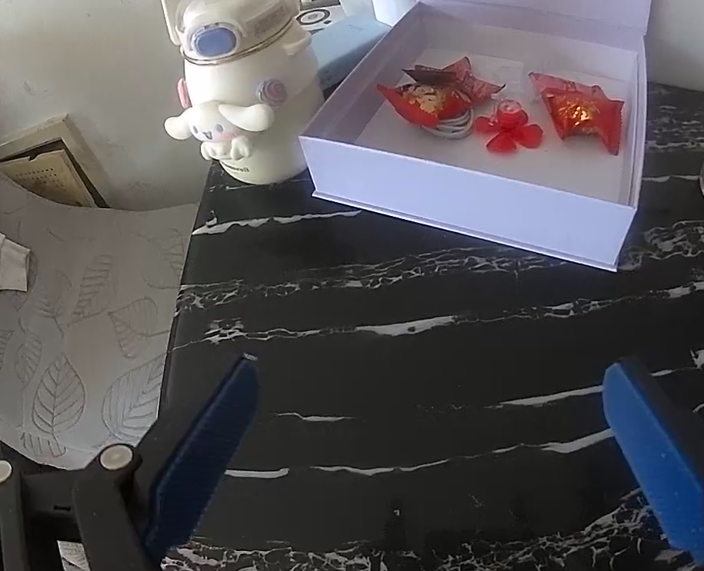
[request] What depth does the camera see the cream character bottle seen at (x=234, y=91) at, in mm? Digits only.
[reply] 280
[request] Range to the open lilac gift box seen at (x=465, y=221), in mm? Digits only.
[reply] 298
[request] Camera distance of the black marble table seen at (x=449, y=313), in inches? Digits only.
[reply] 11.0
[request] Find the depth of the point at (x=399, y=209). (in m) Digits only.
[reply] 0.319
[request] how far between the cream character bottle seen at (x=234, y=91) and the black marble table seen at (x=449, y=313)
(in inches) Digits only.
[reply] 7.7
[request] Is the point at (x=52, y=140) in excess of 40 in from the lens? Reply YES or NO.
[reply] NO
